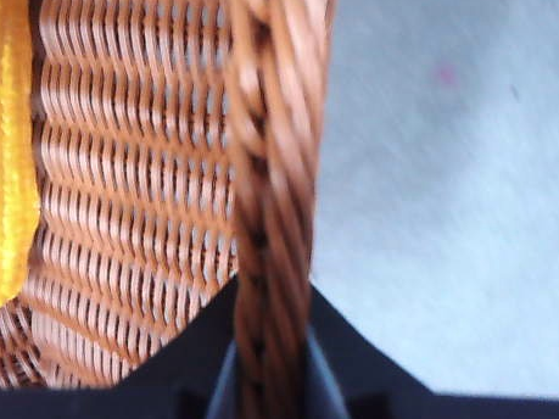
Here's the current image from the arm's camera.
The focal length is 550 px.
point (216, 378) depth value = 8 cm.
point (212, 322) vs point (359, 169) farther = Point (359, 169).
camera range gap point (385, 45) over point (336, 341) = 20 cm.
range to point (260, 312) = 10 cm.
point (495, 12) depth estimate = 29 cm.
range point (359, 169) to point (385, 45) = 7 cm.
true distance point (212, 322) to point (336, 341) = 2 cm.
